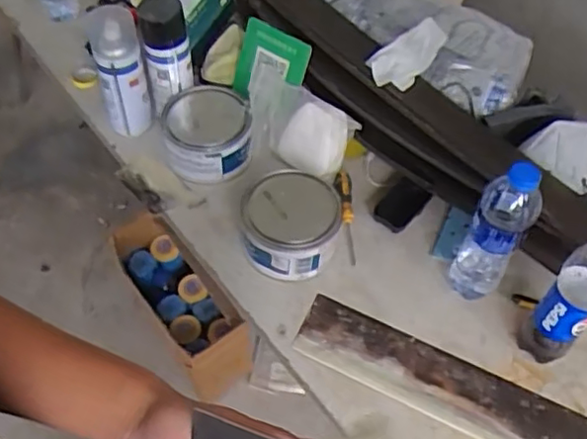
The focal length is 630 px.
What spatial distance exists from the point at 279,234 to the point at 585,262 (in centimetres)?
35.0

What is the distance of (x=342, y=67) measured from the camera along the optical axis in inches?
37.84

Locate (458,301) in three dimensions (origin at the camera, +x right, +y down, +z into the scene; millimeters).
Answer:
(217, 107, 829)

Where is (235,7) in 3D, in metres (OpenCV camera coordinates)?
(-0.096, -0.351, 1.041)

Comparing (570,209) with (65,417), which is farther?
(570,209)

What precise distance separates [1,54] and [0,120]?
228 millimetres

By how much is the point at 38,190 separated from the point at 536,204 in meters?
1.473

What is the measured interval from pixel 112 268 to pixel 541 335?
1221 mm

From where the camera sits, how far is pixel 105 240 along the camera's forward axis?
1.710 meters

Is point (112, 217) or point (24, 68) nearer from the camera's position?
point (112, 217)

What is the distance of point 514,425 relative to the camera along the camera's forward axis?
0.737 meters

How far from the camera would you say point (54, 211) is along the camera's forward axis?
1.749 m

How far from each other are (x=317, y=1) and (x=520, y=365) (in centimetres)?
67.8

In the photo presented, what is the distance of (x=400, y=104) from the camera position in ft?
3.026

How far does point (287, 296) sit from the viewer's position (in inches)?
32.84

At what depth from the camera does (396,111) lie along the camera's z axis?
2.996 ft

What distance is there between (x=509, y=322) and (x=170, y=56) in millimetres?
588

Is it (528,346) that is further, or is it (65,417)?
(528,346)

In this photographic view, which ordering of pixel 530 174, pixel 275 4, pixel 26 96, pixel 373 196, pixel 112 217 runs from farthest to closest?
pixel 26 96
pixel 112 217
pixel 275 4
pixel 373 196
pixel 530 174

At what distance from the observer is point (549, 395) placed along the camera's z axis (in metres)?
0.761

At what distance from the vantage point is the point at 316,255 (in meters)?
0.822

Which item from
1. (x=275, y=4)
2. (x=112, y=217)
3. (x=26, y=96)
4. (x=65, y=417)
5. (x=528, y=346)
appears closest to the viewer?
(x=65, y=417)

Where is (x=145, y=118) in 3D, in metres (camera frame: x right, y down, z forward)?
(-0.229, -0.157, 0.973)
